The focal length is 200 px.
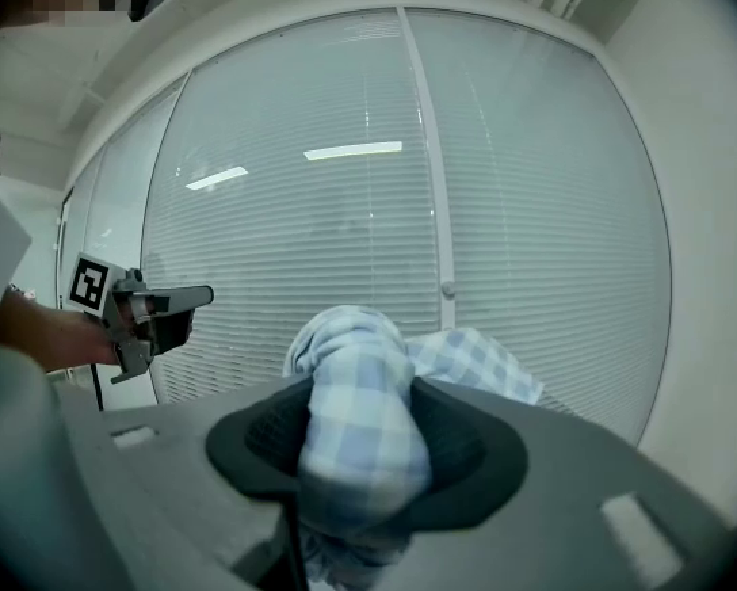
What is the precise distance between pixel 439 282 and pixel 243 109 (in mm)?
872

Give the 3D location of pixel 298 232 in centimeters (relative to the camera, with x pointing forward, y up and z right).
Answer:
(49.7, 16.1, -18.2)

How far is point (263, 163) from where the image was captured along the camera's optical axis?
0.49 metres

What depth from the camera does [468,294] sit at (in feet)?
1.49

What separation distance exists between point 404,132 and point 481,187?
0.25m

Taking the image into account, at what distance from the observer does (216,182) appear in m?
0.51

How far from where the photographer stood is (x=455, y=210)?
441 millimetres

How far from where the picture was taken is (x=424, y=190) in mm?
455

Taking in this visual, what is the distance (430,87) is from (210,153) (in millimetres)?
757

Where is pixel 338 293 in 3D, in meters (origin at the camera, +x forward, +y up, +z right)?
(0.499, 0.004, -0.075)

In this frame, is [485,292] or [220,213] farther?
[220,213]

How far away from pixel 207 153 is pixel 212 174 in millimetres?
105

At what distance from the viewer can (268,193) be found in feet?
1.62

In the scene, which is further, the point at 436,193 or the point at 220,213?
the point at 220,213

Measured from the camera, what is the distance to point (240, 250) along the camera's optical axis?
51.5 cm

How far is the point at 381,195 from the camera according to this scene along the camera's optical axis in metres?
0.47
